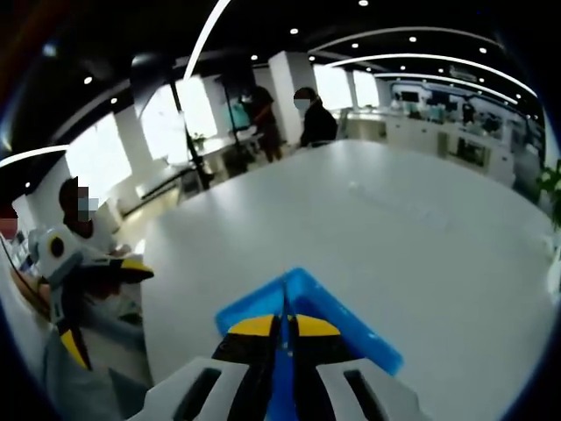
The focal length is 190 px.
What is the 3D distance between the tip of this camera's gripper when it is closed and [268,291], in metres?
0.092

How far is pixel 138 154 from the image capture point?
103.24 inches

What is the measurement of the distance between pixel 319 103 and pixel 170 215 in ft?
5.189

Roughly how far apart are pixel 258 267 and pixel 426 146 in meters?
2.420

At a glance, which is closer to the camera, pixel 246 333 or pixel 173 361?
pixel 246 333

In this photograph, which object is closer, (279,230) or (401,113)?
(279,230)

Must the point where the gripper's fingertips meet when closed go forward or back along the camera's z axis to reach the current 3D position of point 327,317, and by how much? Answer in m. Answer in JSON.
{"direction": "forward", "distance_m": 0.077}

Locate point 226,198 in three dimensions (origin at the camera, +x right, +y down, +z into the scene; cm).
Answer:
(-18.2, -8.3, 57.9)

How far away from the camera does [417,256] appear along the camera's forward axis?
0.819 ft

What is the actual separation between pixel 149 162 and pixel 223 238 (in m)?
3.670

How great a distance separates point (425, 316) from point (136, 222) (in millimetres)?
3528

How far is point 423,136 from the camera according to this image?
1559 millimetres

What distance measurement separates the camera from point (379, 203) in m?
0.394

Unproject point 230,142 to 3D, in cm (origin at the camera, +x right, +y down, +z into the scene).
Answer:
(-59.0, -93.3, 191.6)

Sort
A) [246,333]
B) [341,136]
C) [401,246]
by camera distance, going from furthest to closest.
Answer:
1. [341,136]
2. [401,246]
3. [246,333]

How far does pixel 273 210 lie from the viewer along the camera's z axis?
1.493ft

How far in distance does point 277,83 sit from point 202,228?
3823mm

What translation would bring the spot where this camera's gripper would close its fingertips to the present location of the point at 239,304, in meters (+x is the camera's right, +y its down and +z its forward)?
(-0.054, 0.032, 0.072)

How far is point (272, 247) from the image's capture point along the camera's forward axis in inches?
13.68

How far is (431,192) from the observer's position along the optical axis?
0.390 metres

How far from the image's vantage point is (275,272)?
29.5cm

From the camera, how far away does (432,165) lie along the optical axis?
536 mm

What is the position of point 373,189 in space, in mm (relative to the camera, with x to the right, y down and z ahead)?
(246, -93, 453)

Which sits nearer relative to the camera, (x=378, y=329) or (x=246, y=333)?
(x=246, y=333)

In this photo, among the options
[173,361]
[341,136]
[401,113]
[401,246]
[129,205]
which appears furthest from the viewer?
[401,113]

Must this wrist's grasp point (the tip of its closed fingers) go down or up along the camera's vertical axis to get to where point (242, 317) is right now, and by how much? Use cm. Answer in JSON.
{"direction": "down", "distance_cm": 5.2}

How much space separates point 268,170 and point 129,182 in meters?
3.649
